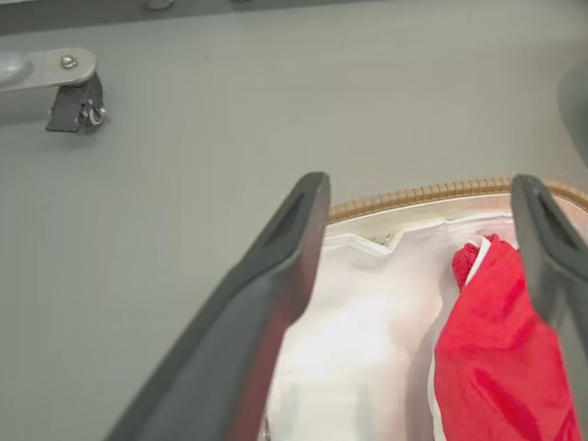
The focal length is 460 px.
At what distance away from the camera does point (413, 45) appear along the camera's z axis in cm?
59.6

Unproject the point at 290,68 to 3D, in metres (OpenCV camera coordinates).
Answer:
(-0.005, -0.196, 0.580)

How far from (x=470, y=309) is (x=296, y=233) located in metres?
0.25

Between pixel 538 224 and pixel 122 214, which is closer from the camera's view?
pixel 538 224

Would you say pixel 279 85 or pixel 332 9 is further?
pixel 332 9

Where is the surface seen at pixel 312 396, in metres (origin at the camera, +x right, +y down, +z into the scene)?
(0.016, 0.128, 0.352)

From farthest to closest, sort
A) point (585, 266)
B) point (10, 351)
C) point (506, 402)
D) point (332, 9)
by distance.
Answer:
point (332, 9), point (10, 351), point (506, 402), point (585, 266)

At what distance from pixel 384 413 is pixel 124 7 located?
1.939ft

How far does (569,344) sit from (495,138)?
516 millimetres

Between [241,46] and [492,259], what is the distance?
437 millimetres

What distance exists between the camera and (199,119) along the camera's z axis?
21.65 inches

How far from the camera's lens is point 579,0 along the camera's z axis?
63.8 centimetres

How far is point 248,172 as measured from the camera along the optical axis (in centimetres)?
51.7

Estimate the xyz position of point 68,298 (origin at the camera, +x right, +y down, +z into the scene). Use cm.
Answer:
(-19.6, 6.8, 46.9)

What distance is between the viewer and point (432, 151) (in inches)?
20.41

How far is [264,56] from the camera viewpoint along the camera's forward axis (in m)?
0.59

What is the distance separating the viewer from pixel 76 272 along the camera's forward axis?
1.572 feet

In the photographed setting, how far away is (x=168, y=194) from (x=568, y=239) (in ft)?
1.54

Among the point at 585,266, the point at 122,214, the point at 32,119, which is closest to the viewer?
the point at 585,266

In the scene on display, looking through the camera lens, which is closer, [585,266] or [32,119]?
[585,266]

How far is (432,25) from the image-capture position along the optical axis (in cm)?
61.4

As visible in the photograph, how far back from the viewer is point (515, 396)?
25.4 cm

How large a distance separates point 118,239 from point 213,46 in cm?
27.2
